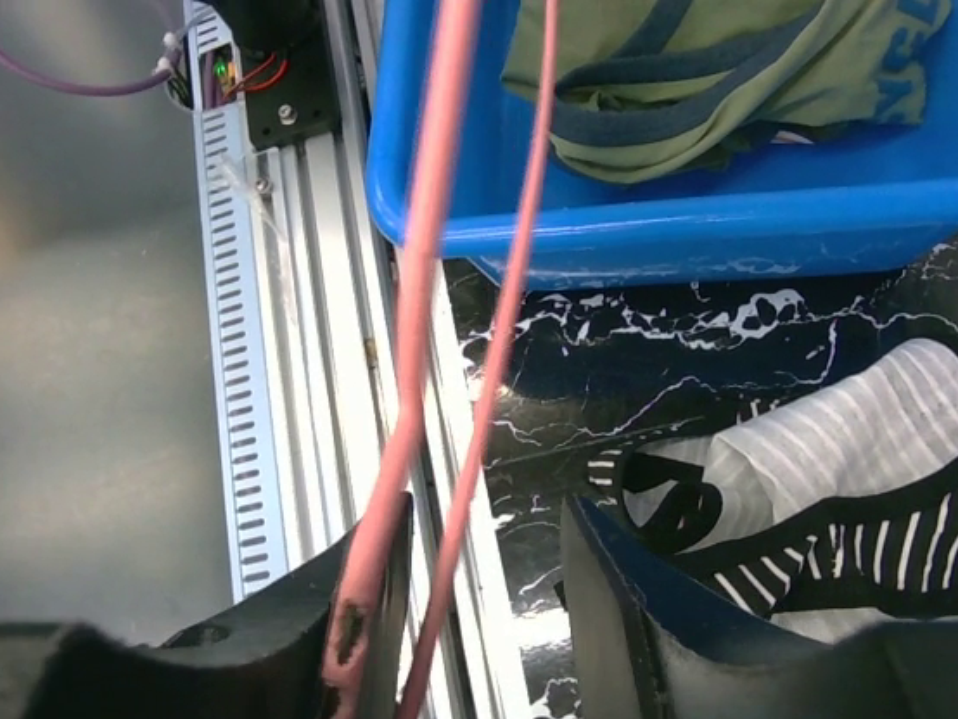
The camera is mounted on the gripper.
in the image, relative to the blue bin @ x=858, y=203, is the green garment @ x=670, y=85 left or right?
Left
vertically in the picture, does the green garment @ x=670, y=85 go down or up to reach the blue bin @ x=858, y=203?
Down
